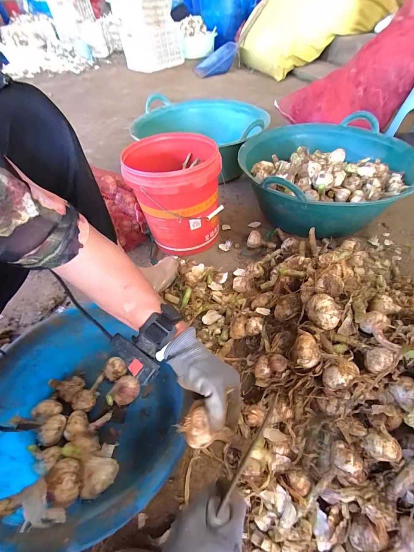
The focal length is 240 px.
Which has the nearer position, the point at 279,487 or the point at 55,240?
the point at 55,240

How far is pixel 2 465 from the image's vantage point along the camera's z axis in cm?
38.2

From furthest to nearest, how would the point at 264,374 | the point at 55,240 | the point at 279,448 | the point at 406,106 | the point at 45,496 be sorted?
1. the point at 406,106
2. the point at 264,374
3. the point at 279,448
4. the point at 45,496
5. the point at 55,240

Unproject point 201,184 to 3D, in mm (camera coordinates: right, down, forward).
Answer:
(-8, -221, 634)

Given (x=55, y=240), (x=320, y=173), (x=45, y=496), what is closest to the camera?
(x=55, y=240)

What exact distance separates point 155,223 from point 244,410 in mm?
539

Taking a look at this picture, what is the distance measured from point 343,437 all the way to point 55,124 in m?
0.60

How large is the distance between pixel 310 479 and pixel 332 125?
44.26 inches

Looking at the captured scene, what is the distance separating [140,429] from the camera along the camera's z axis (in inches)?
17.36

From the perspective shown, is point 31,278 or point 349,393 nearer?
point 349,393

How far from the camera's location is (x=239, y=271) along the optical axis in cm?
70.8

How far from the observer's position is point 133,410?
0.47 meters

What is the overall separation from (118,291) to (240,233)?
626 mm

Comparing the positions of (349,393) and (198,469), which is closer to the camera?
(349,393)

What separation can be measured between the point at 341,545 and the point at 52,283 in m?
0.88

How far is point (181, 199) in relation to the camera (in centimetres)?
63.7

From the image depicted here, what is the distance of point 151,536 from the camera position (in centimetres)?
33.9

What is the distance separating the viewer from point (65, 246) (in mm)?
271

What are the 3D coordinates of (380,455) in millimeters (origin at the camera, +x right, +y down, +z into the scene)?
(229, 237, 276)

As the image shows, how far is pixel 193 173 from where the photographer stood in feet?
2.00

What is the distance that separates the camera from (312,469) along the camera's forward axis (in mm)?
333

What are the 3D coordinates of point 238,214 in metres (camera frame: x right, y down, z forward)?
(0.123, -0.221, 0.929)

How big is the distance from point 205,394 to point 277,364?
220 millimetres
